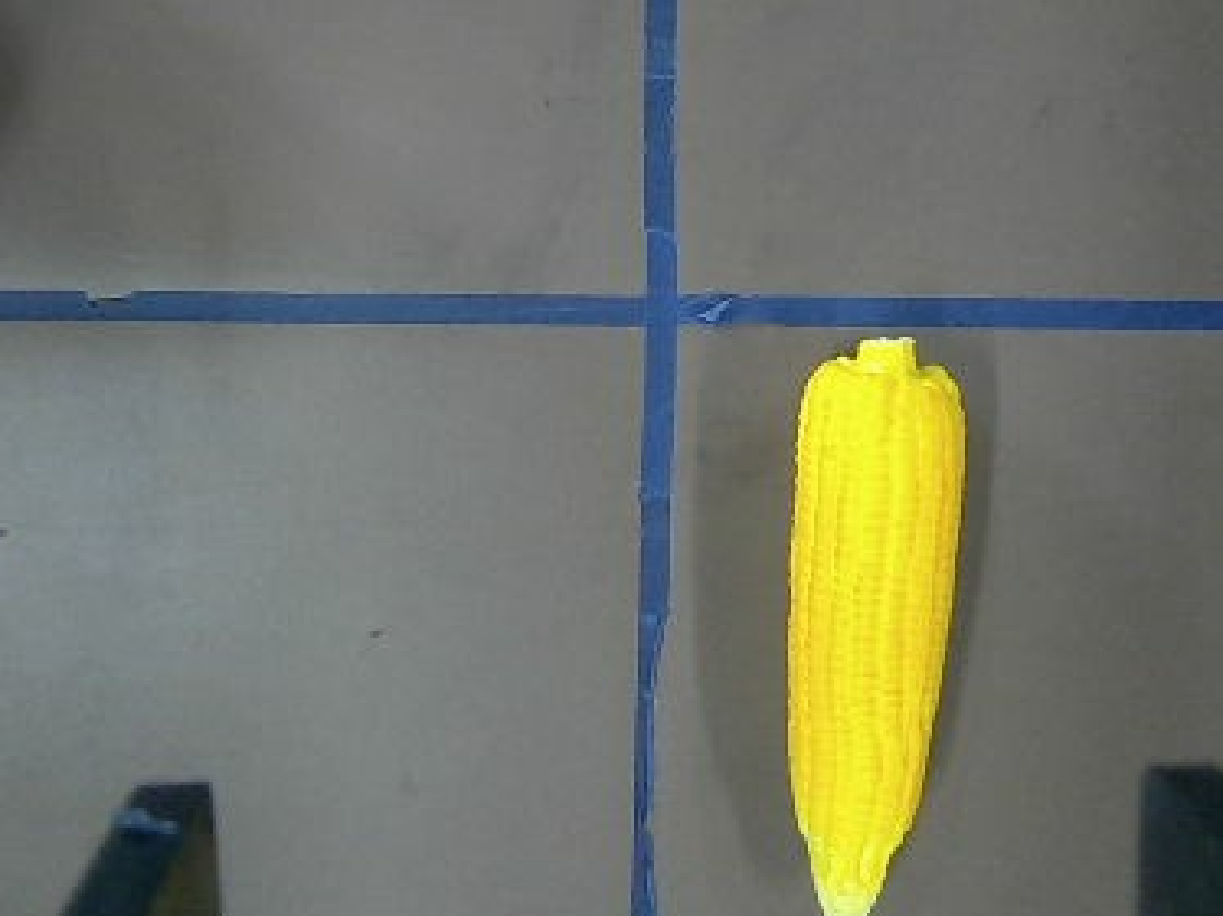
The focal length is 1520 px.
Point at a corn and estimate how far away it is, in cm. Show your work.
Location: (881, 430)
Edge pixels: (788, 627), (945, 638)
Size in pixels = sqrt((945 - 788)^2 + (638 - 627)^2) = 157 px
Physical size ≈ 4.7 cm
Depth = focal length * physical size / size in pixels = 1520 * 4.7 / 157 = 45.5 cm
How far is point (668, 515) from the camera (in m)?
0.501
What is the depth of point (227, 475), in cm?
50.5
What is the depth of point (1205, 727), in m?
0.501
